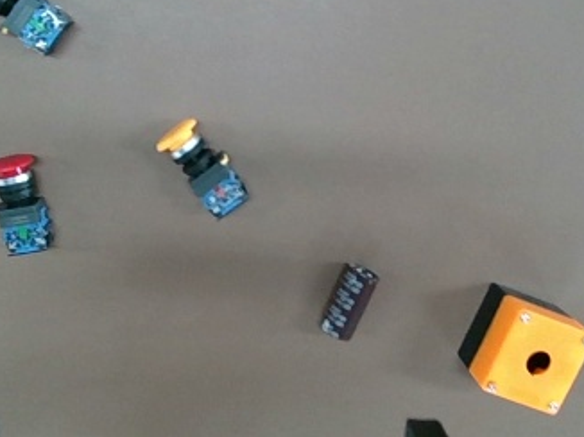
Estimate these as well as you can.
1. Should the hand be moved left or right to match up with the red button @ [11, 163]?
Left
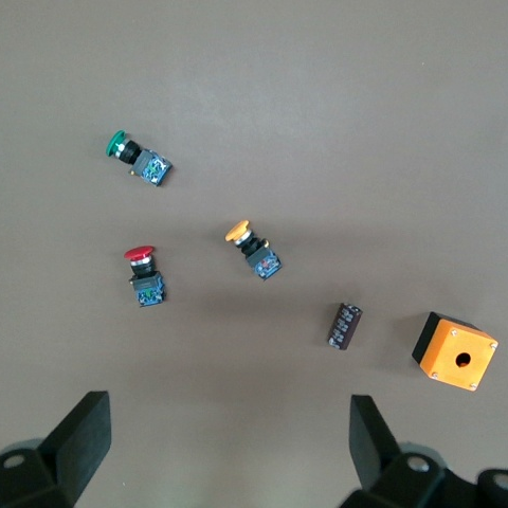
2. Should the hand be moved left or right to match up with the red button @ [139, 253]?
Left
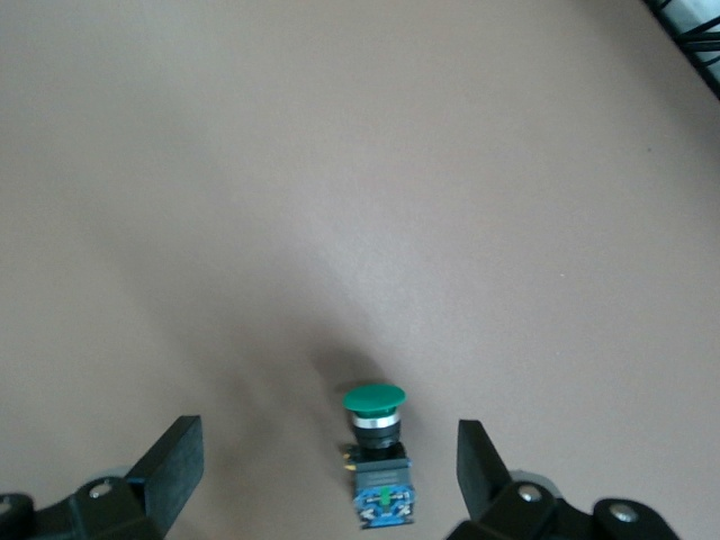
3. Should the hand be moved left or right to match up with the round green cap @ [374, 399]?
Right
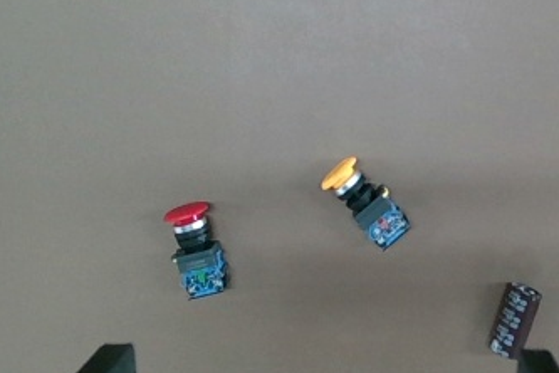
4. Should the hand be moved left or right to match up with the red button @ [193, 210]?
Left
